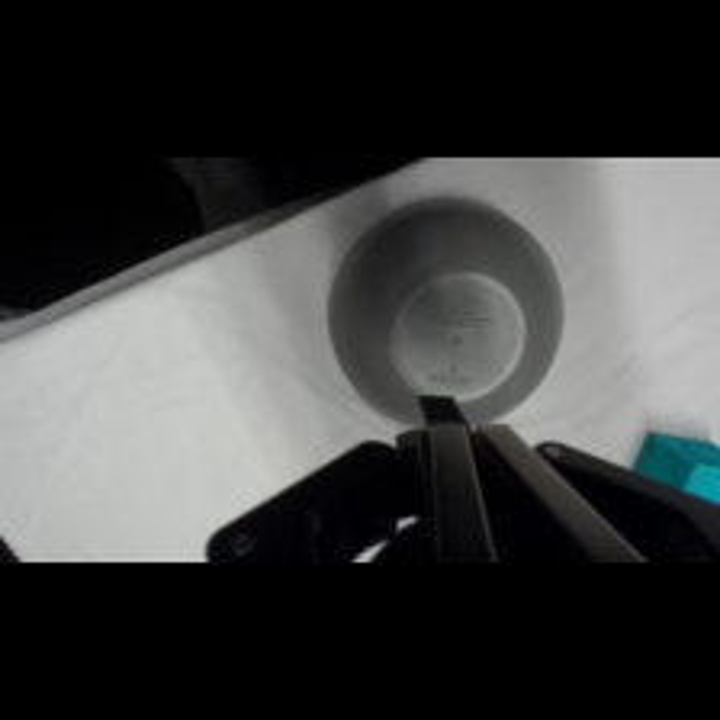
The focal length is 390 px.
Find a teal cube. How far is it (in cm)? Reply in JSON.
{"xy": [689, 467], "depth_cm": 28.1}
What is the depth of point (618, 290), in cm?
28.8
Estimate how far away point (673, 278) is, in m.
0.285
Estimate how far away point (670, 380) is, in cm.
30.7
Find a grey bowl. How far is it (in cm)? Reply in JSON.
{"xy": [454, 297], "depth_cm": 23.8}
